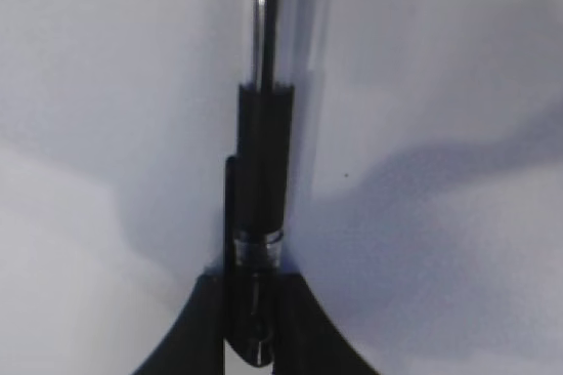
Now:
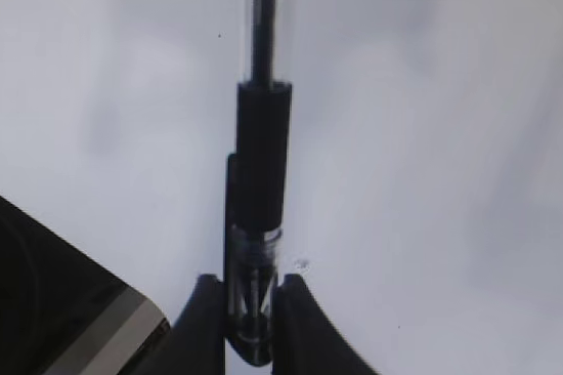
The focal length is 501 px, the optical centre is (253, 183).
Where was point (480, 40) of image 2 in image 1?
out of view
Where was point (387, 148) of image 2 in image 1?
out of view
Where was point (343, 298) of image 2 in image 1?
out of view
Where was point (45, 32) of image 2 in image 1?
out of view
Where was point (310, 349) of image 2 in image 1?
on the gripper
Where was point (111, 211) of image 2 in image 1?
out of view
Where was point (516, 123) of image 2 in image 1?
out of view
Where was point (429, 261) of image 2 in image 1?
out of view
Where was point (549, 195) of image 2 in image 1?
out of view
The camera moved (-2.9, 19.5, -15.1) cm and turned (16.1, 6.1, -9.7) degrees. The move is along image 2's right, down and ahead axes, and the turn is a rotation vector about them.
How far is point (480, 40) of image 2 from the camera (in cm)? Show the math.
In image 1: out of view, so can't triangulate
Depth by eye ≈ 26.6 cm
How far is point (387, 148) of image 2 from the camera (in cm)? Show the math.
In image 1: out of view, so can't triangulate
Depth by eye ≈ 27.7 cm
